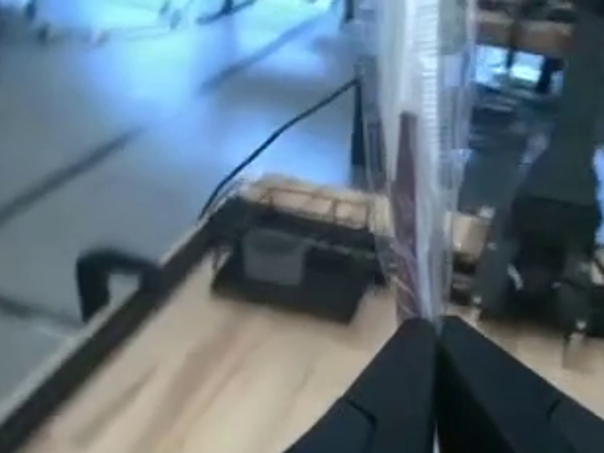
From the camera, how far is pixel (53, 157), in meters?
2.761 meters.
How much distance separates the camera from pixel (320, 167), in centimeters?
277.7 centimeters.
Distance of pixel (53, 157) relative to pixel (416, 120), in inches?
112.0 inches.
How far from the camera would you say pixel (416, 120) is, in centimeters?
12.5 centimeters.
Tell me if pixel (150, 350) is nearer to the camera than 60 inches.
Yes.
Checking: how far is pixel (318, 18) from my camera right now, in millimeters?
4735 millimeters.
